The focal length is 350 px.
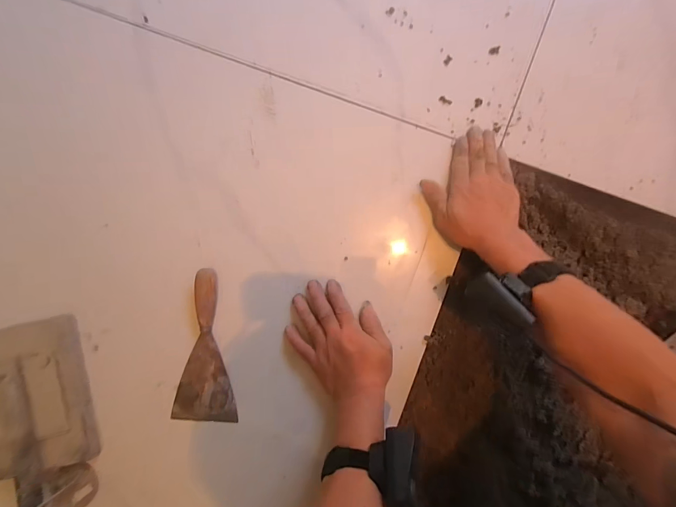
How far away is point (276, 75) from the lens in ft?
1.649

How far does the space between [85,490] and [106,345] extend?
7.50 inches

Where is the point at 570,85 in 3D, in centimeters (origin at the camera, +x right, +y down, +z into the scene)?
(31.9, -23.1, 48.1)

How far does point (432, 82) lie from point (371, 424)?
0.454 meters

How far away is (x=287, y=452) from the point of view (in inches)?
19.04

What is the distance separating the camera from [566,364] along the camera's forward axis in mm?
320

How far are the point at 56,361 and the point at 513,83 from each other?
0.734 meters

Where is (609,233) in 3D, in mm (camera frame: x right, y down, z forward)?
(373, -27, 482)

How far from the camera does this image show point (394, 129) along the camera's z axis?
0.491 m

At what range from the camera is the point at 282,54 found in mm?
503

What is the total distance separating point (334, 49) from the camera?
49.8 centimetres

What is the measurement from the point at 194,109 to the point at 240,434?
1.543ft

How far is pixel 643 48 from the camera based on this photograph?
0.470 metres

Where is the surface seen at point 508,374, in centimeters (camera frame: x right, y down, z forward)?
(22.9, 16.2, 47.1)

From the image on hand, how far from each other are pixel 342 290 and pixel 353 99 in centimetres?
27.0

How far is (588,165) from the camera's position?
480mm

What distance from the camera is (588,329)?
0.316 metres

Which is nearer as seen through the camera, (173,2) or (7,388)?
(7,388)

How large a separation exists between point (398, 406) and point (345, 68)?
18.80 inches
